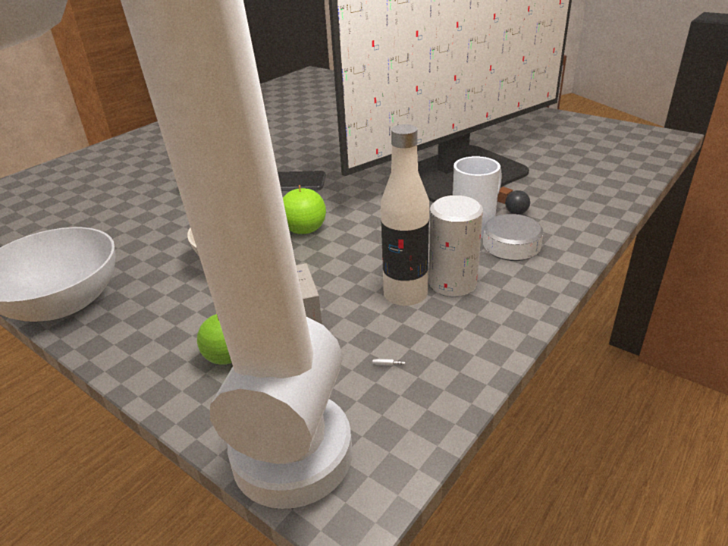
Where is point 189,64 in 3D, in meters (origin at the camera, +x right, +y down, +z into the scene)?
(-0.100, -0.119, 0.329)

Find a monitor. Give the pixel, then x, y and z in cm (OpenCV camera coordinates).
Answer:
(441,76), at (12.7, -32.0, 94.4)

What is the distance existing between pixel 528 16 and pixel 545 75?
0.132 meters

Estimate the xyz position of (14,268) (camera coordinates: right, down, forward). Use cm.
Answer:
(-49.5, -0.7, 81.9)

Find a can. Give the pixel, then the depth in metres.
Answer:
[513,237], 0.826 metres

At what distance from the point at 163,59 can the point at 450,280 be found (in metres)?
0.501

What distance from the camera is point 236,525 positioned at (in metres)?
1.502

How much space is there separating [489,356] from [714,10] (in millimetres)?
3359

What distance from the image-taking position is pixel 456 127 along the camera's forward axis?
1015 millimetres

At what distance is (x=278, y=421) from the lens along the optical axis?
0.467 metres

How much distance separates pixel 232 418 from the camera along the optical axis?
479 millimetres

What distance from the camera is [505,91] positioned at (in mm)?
1048

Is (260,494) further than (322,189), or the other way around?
(322,189)

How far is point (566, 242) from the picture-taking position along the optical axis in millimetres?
874

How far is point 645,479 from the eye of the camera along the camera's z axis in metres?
1.558

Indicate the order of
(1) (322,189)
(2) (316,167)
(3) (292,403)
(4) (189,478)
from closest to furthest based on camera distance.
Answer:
(3) (292,403) → (1) (322,189) → (2) (316,167) → (4) (189,478)

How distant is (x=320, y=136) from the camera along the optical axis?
50.45 inches

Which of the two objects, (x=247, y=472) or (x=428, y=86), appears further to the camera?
(x=428, y=86)

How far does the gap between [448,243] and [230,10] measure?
449 mm
